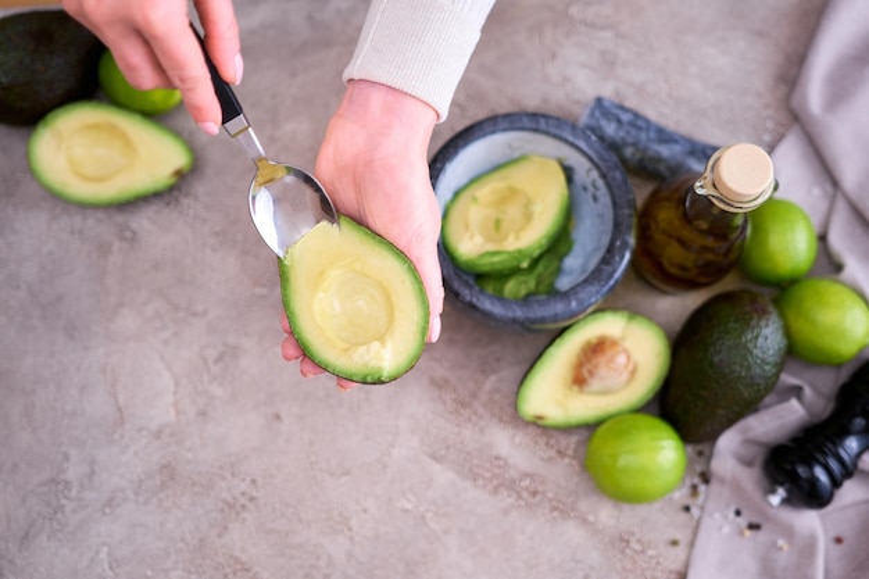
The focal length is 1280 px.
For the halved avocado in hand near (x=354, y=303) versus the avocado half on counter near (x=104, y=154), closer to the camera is the halved avocado in hand.
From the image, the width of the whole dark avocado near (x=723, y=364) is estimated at 6.5 cm.
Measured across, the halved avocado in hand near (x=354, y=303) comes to 7.3 cm.
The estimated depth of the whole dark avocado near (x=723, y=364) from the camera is 76.6 cm.
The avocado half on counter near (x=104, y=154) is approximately 6.4 cm in width.
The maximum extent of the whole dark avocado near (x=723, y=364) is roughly 10.0 cm.
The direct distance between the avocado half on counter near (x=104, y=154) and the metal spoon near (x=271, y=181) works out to 16.9 cm.
